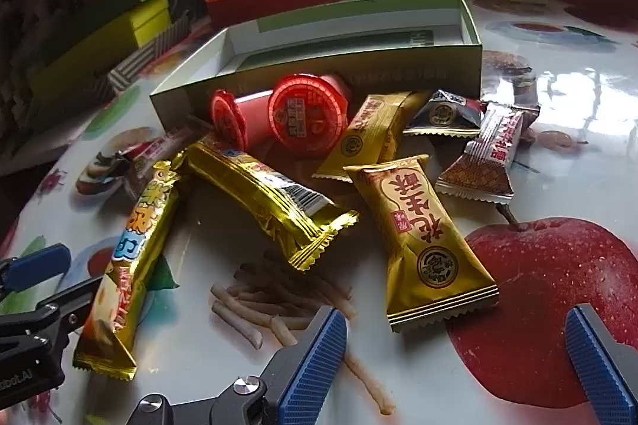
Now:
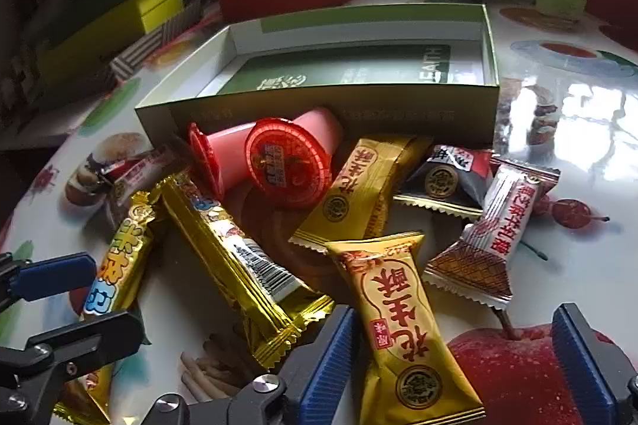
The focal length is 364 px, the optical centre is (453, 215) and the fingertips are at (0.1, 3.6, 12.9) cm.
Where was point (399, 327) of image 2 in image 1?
[415, 215]
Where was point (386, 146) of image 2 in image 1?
[391, 96]
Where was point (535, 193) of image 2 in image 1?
[521, 119]
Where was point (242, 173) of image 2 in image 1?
[264, 131]
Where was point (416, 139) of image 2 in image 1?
[416, 91]
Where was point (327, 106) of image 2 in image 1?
[336, 73]
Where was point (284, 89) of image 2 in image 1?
[295, 62]
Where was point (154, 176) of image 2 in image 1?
[174, 148]
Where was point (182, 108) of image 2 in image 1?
[198, 89]
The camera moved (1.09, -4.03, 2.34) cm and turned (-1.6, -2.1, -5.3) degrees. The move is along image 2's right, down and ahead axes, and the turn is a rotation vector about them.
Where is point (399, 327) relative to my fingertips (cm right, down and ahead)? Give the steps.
Same point in image 1: (415, 215)
Lens distortion: small
Without the rotation = (415, 215) rotated by (1.6, 2.1, 5.3) degrees = (429, 202)
Shift in y = 202 - 327 = -125 px
Pixels from centre = 202 - 215 = -13 px
Depth = (focal length · move down - pixels from centre · move ahead) / shift = (364 · (-4.03) - (-13) · 2.34) / (-125) = (-1466.92 - (-30.42)) / (-125) = -1436.5 / (-125) = 11.5 cm
Right of the camera ≈ -1.8 cm
Down from the camera ≈ 3.7 cm
Offset = (right, down, depth) - fingertips = (-1.8, 3.7, 11.5) - (0.1, 3.6, 12.9) = (-1.9, 0.1, -1.4) cm
Would the fingertips close on that exact spot? yes
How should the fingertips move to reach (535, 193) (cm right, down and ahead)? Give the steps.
Same point in image 1: (521, 119)
Lens distortion: small
Without the rotation = (521, 119) rotated by (1.6, 2.1, 5.3) degrees = (545, 115)
Shift in y = 115 - 193 = -78 px
Pixels from centre = 115 - 215 = -100 px
Depth = (focal length · move down - pixels from centre · move ahead) / shift = (364 · (-4.03) - (-100) · 2.34) / (-78) = (-1466.92 - (-234)) / (-78) = -1232.92 / (-78) = 15.8 cm
Right of the camera = (x - centre x) · depth / focal length = (535 - 453) · 15.8 / 364 = 3.6 cm
Down from the camera = (y - centre y) · depth / focal length = (193 - 215) · 15.8 / 364 = -1.0 cm
Offset = (right, down, depth) - fingertips = (3.6, -1.0, 15.8) - (0.1, 3.6, 12.9) = (3.5, -4.6, 2.9) cm
Would the fingertips close on that exact spot? no
